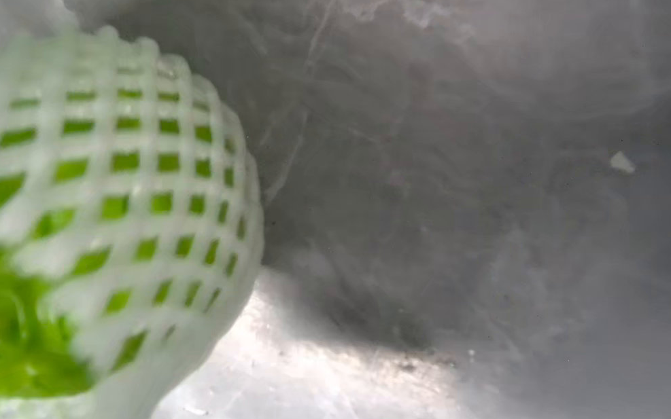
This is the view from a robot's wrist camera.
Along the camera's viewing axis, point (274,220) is 13.4 cm out.
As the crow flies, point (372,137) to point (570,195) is 5.2 cm.
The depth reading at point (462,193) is 13.1 cm.
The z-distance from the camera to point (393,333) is 13.9 cm.
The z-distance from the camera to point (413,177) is 13.1 cm.
